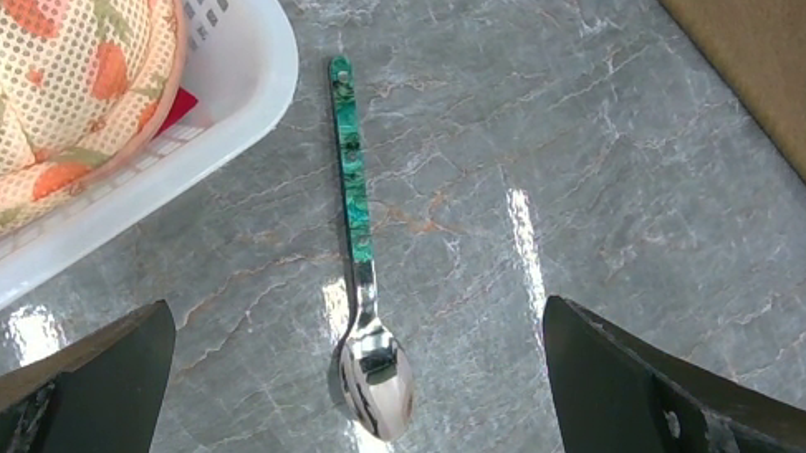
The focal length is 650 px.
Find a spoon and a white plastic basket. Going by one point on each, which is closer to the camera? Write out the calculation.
Spoon: at (374, 364), depth ~ 34.6 cm
White plastic basket: at (242, 66), depth ~ 26.4 cm
Depths: 26.4 < 34.6
Answer: white plastic basket
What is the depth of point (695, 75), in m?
0.460
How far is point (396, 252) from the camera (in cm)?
38.0
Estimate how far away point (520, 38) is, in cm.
41.2
